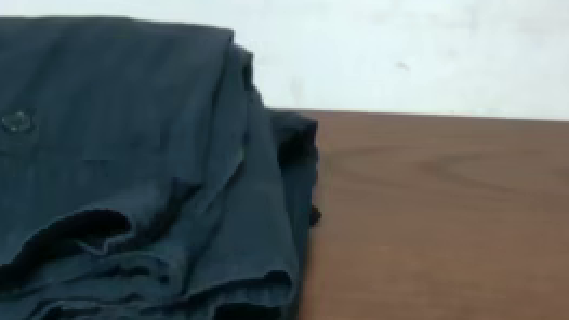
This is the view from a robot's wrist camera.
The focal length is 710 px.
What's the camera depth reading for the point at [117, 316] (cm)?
The camera is 26.7 centimeters from the point at [117, 316].
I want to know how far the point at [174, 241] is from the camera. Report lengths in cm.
The depth is 28.3 centimeters.
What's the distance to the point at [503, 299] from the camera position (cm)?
37.9 centimeters or so.
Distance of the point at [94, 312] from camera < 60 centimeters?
yes
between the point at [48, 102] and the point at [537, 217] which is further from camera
It's the point at [537, 217].
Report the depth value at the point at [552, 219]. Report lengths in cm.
45.0 centimeters.
